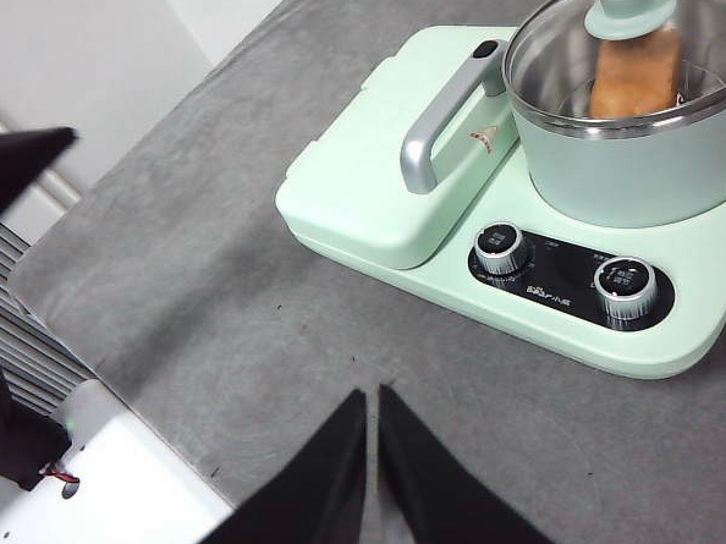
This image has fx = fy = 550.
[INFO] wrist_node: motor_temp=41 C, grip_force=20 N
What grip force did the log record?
20 N

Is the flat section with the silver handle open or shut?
It's shut.

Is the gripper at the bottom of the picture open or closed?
The gripper looks closed, or very nearly so, with its dark fingers almost touching.

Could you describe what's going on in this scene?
A pale green countertop cooking appliance sits on a grey tabletop, with a lidded section on the left and a round pot on the right. Two dials are set in a black panel on its front, and a brown block-shaped item can be seen in the pot area. Dark, blurry gripper fingers reach in from the bottom edge.

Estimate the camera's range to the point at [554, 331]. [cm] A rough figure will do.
34 cm

